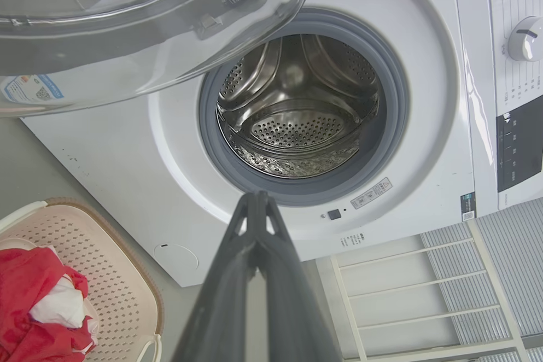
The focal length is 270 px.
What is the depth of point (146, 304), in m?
0.494
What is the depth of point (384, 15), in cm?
35.6
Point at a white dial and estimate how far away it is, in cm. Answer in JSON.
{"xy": [531, 35], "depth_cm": 32.6}
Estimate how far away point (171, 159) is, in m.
0.512
